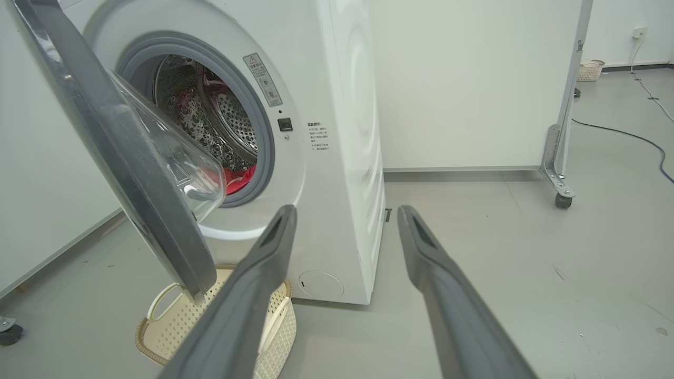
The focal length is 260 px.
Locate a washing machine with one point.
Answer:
347,158
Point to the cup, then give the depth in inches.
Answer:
I can't spot any cup.
